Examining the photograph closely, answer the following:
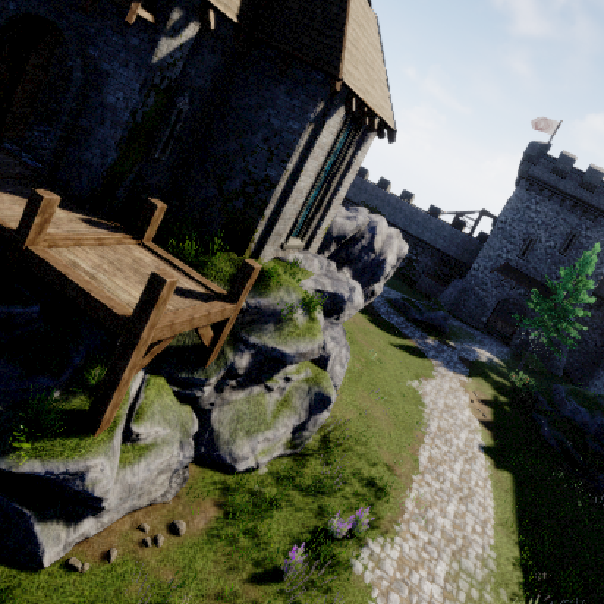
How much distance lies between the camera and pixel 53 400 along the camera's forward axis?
9.11 metres

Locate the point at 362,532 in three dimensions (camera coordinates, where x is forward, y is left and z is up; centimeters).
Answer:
(1264, -162, -573)

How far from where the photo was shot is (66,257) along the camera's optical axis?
9835mm

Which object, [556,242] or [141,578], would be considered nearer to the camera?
[141,578]

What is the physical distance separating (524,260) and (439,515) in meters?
31.1

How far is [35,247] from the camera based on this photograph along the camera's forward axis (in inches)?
373

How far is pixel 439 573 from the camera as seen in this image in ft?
41.9

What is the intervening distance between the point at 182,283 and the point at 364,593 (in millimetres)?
7969

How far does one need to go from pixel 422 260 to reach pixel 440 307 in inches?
562

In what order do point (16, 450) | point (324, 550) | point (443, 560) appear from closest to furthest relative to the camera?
point (16, 450) → point (324, 550) → point (443, 560)

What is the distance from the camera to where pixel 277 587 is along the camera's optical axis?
10409 millimetres

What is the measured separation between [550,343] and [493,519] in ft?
67.0

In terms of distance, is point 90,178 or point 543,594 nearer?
point 90,178

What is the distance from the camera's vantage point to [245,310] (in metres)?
12.6

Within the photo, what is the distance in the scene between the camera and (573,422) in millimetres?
24953

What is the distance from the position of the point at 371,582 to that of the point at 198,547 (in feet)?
13.4

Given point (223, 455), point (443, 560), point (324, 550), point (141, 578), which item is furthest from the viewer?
point (443, 560)

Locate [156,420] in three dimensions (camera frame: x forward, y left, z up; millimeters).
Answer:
(10729, 2992, -2386)

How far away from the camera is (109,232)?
11.5 metres

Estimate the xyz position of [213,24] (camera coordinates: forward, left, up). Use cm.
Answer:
(1092, 215, 677)

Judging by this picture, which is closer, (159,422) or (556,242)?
(159,422)

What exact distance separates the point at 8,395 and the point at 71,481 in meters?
1.82

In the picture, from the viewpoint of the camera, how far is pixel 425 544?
532 inches
